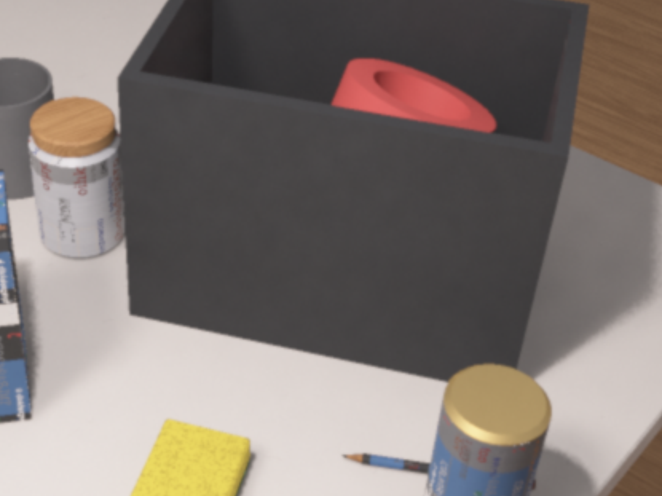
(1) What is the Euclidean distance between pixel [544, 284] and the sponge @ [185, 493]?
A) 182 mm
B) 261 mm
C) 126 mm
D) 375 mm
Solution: D
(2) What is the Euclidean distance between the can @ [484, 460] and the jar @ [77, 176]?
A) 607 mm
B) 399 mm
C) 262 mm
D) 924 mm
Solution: B
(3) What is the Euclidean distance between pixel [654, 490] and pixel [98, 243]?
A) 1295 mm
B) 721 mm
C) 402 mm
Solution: A
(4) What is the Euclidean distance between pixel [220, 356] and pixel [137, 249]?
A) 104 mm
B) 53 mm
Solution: A
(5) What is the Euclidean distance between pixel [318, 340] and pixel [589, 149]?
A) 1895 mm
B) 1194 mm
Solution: A
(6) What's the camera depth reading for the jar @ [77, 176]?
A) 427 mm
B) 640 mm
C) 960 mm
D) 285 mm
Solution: C
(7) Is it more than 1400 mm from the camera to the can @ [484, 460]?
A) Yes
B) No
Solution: B
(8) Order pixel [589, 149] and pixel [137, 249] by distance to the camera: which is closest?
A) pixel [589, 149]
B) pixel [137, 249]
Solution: B
